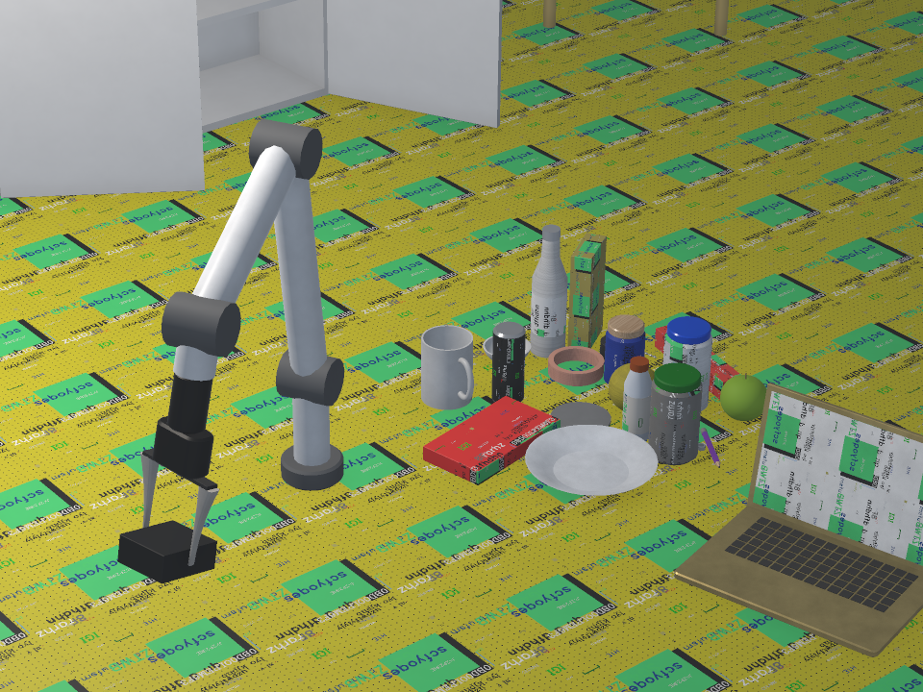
Give me the range from the camera to the spot at pixel (625,410). Measure in meters. A rough figure will do.
=> 3.9 metres
Between the box at pixel (165,552) and the bottle at pixel (637,398), which is at greater depth?
=> the bottle
Need depth of the can at pixel (509,361) from the camera. Measure in meters. A rough figure will do.
=> 3.9 metres
